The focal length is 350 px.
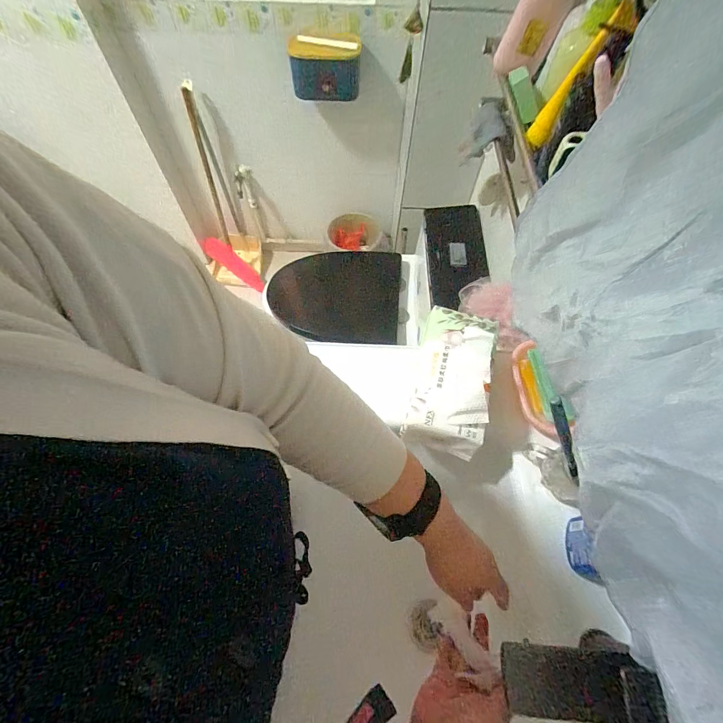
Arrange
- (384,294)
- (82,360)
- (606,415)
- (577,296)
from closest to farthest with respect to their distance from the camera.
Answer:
(82,360), (606,415), (577,296), (384,294)

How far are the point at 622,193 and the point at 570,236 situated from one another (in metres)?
0.064

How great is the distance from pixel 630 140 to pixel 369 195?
147.2cm

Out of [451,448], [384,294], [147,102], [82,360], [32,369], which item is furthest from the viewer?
[147,102]

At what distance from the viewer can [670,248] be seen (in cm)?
24.6

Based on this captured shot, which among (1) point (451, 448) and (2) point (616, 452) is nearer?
(2) point (616, 452)

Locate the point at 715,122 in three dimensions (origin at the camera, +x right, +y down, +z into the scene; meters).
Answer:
(0.206, -0.139, 0.204)

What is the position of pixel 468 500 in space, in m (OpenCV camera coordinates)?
(0.176, 0.228, 0.577)

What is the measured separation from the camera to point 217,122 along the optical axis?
1567mm

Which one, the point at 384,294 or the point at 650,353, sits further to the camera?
the point at 384,294

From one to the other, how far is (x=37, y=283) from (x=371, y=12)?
47.27 inches

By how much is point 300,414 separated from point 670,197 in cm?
31.8

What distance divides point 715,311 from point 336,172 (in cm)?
158.7

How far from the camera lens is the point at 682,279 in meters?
0.234

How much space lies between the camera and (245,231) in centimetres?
205.1

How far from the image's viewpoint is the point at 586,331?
1.147 ft

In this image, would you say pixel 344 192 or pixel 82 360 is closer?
pixel 82 360

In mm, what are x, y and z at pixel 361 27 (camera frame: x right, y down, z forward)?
(-1, -933, 978)

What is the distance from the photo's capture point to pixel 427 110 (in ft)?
3.802

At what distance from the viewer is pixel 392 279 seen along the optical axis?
4.081ft

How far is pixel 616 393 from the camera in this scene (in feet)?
0.972

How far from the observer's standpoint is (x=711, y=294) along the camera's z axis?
8.47 inches

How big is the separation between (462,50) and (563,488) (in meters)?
1.057
